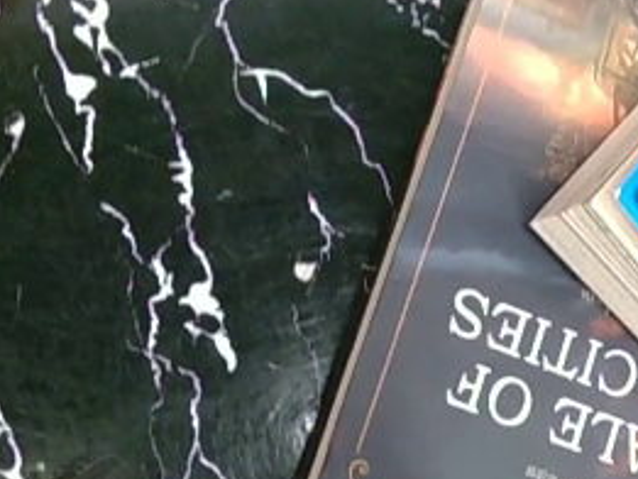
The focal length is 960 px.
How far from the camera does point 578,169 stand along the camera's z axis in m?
0.273

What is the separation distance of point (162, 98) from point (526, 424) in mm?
141

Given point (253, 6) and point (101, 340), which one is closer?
point (101, 340)

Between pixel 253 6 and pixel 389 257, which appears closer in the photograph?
pixel 389 257

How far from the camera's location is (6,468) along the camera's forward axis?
0.863ft

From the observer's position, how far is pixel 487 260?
267 millimetres

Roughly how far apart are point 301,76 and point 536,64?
7.0 centimetres

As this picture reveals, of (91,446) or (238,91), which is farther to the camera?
(238,91)

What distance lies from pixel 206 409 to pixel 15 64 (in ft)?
0.365

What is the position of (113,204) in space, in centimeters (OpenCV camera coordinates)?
(-5.7, -0.9, 28.2)

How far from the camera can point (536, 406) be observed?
0.260m

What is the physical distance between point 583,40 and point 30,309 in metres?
0.177

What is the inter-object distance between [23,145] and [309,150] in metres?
0.080

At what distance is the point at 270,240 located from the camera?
0.285 metres

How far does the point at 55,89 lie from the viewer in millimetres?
288

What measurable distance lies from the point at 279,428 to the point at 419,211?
0.074 metres

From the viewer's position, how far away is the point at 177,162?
0.287 metres

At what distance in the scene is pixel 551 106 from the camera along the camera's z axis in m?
0.280

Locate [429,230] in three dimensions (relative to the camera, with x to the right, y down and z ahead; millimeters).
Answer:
(31, -2, 266)

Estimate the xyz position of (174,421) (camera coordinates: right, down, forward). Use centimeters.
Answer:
(-4.0, 5.2, 27.1)

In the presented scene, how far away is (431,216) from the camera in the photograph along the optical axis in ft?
0.878
